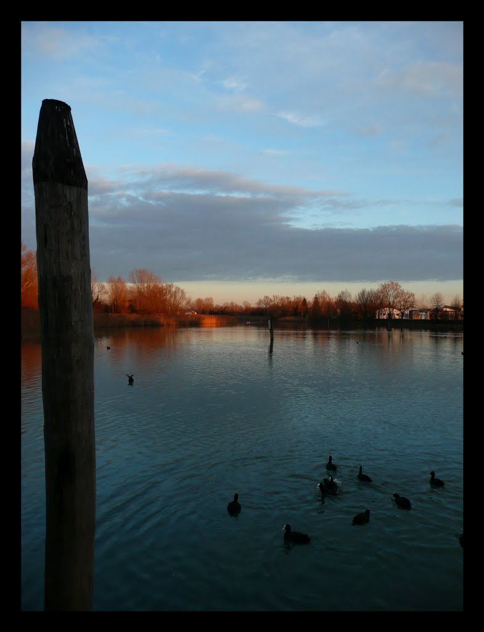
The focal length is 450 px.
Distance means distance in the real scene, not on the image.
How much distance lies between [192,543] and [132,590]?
145 centimetres

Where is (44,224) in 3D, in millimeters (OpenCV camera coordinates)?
(-1596, -738, 3590)

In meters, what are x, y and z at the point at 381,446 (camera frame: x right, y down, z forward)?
(4.15, 3.88, 13.26)

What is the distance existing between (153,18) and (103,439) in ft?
42.1

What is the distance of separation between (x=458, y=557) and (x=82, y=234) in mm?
7699

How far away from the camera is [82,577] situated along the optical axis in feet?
12.4

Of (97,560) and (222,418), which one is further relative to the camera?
(222,418)

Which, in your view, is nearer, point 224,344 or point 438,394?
point 438,394

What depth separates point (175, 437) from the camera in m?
14.2

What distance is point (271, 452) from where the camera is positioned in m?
12.6

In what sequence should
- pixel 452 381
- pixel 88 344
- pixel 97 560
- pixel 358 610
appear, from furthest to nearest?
pixel 452 381 > pixel 97 560 > pixel 358 610 > pixel 88 344

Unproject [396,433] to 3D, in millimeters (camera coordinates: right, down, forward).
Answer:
(5131, 3894, 14758)

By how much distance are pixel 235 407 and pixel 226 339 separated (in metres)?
45.6

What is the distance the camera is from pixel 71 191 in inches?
144

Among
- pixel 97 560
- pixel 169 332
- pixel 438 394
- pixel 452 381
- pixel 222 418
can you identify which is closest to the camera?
pixel 97 560

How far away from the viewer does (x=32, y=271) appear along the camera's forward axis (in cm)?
6862

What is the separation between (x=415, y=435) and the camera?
14.5 meters

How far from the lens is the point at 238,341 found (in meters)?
59.1

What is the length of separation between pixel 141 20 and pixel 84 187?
1355mm

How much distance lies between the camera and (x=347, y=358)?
38.6 m

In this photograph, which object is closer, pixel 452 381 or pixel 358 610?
pixel 358 610

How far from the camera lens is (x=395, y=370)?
3080cm

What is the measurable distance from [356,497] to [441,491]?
1.96 meters
